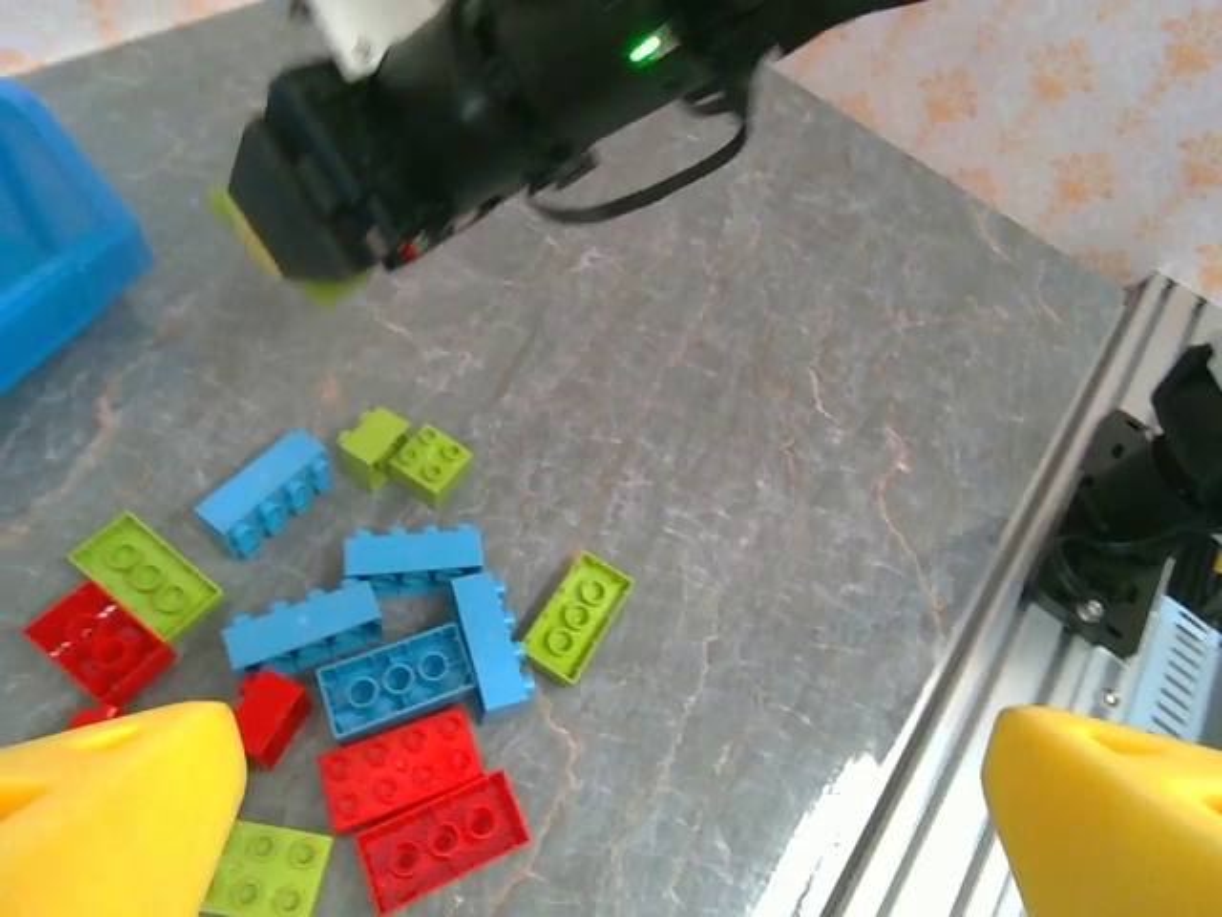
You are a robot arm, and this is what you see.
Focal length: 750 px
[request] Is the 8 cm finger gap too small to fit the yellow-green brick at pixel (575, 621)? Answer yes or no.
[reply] no
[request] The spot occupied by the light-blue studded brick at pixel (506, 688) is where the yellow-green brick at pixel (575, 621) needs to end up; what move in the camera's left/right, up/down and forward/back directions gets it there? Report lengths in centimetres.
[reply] 2.9 cm left, then 1.9 cm down, then 4.8 cm back
